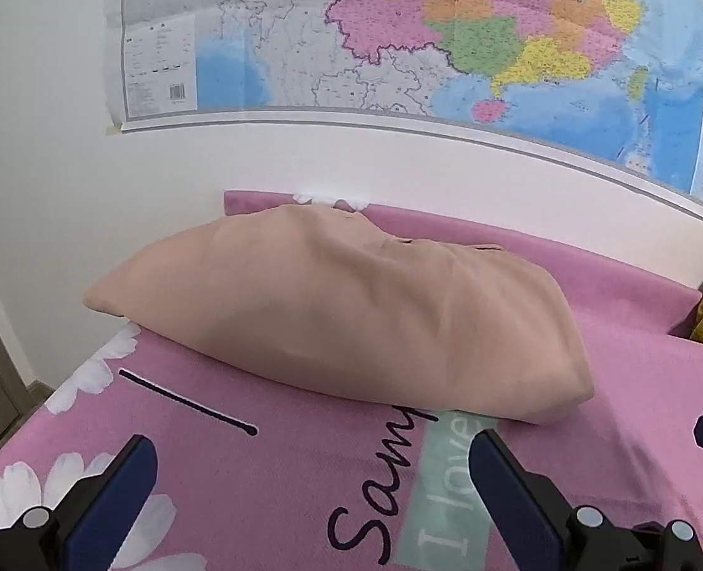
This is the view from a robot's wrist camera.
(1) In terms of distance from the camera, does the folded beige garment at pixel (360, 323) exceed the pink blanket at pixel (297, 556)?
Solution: yep
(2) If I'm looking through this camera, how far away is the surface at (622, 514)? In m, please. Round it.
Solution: About 0.15 metres from the camera.
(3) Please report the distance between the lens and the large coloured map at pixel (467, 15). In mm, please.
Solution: Its depth is about 300 millimetres.
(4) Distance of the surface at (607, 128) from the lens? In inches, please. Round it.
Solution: It's 12 inches away.
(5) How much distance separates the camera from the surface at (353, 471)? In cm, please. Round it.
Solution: It's 17 centimetres away.
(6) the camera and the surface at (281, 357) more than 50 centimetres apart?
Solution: nope
